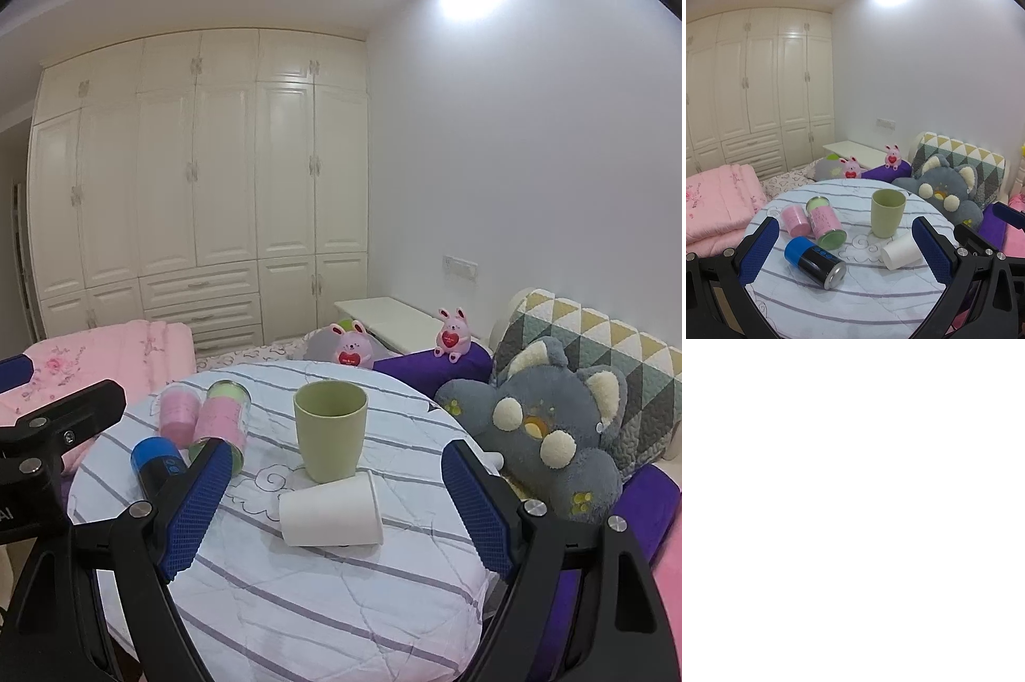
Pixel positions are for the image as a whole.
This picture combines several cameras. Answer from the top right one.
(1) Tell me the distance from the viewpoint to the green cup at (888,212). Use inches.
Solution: 12.4in
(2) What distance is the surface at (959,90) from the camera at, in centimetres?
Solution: 89.2cm
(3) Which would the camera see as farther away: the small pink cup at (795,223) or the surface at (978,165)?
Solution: the surface at (978,165)
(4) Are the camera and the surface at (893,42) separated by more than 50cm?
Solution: yes
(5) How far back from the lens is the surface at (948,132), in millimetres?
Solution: 1063mm
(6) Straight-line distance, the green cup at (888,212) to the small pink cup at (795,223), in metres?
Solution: 0.203m
